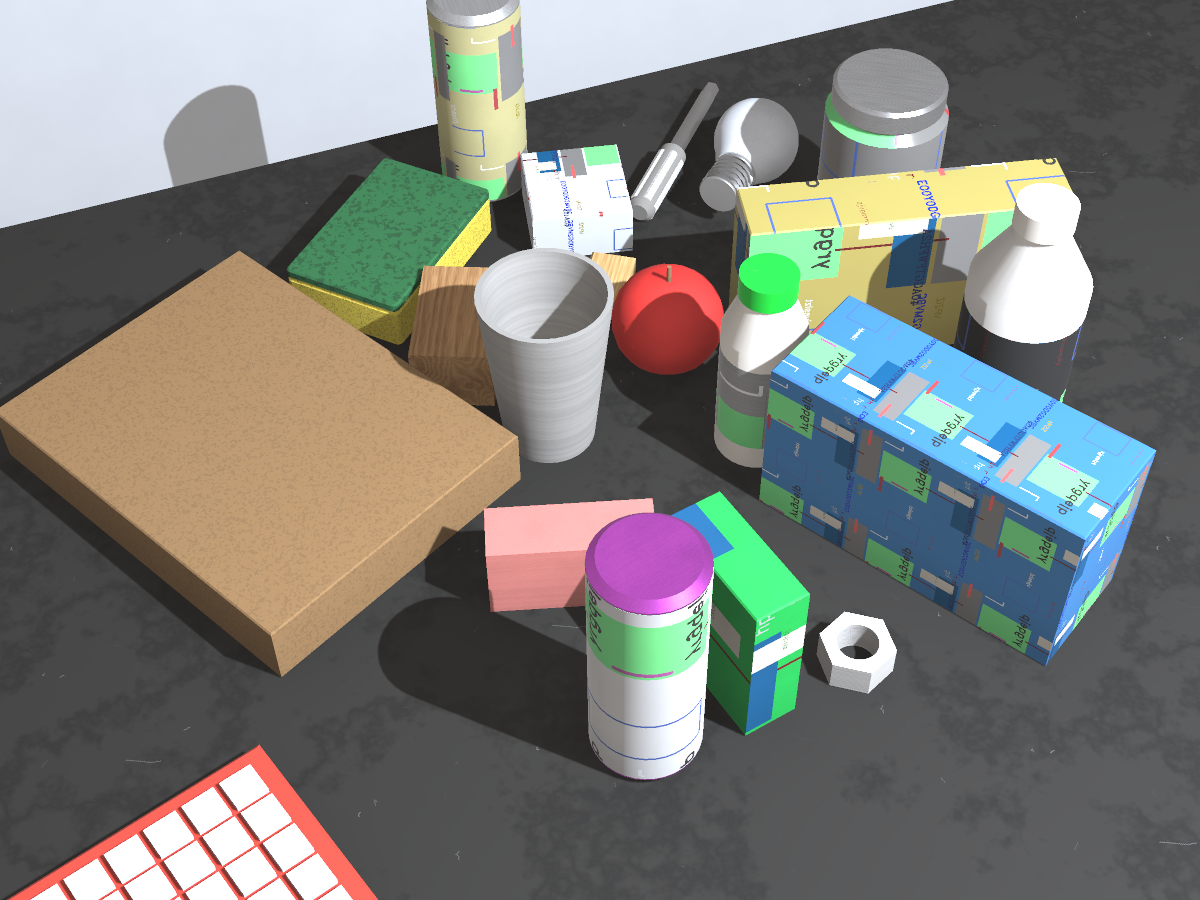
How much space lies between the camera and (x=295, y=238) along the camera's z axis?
104.7 cm

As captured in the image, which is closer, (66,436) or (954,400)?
(954,400)

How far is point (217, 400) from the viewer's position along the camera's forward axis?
35.77 inches

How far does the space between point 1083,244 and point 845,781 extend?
1.337ft

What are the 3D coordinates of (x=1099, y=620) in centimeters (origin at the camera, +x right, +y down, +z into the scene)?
(24.5, 8.4, 85.2)

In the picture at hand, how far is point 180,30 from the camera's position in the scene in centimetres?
127.6

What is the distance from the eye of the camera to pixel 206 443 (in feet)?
2.914

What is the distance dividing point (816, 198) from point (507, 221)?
21.9 cm

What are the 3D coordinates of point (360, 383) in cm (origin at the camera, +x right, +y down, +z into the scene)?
(-12.6, -3.5, 91.6)

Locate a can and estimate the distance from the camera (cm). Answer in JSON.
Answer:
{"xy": [479, 91], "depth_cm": 100.1}

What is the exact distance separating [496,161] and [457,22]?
9.9cm

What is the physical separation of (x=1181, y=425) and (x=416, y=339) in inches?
16.35

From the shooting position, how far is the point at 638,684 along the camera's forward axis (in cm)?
73.3

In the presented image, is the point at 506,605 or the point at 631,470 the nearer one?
the point at 506,605

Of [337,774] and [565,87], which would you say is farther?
[565,87]

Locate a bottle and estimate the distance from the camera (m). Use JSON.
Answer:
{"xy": [1029, 293], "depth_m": 0.834}

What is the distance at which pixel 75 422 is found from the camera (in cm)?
89.9

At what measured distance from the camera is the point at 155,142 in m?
1.336

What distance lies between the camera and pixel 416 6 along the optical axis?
4.384 feet
